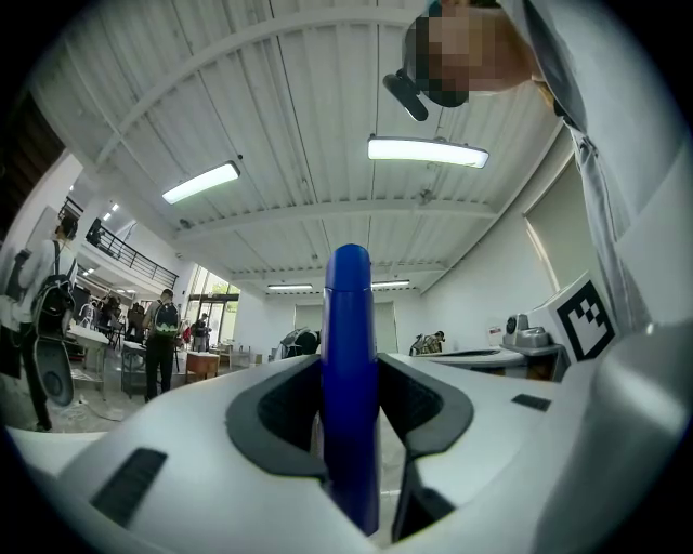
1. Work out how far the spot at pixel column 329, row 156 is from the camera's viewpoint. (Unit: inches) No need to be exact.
57
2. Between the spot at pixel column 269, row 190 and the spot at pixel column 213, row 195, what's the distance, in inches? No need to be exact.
32
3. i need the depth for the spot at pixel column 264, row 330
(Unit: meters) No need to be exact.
4.90
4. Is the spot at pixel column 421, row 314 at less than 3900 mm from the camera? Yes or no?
No
